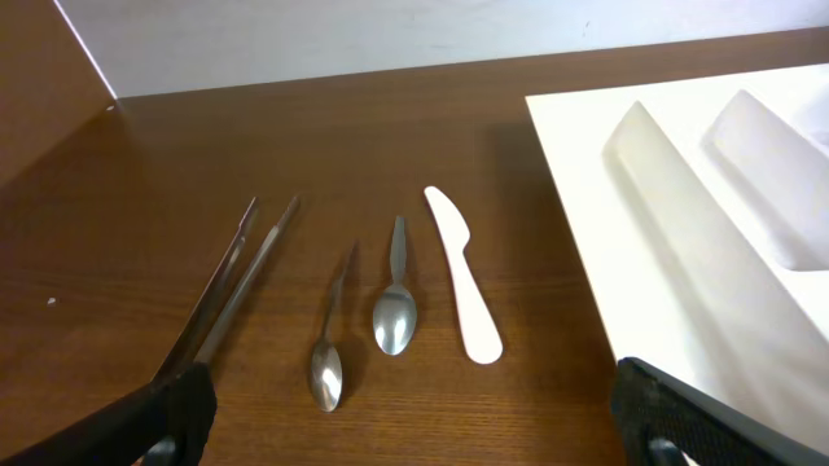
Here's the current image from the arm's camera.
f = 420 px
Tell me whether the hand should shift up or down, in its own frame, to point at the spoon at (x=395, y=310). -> down
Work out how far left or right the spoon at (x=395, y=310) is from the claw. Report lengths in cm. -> 1.3 to the left
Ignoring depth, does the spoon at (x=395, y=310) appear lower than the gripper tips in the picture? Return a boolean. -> false
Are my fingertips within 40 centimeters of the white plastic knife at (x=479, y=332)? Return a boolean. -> true
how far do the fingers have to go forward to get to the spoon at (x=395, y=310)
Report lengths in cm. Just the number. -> 15.1
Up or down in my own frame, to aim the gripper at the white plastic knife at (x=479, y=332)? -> down
